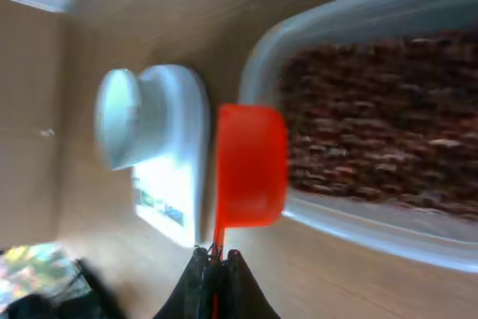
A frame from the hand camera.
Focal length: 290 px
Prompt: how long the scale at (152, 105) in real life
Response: Roughly 8.9 inches

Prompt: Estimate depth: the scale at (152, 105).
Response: Roughly 12.6 inches

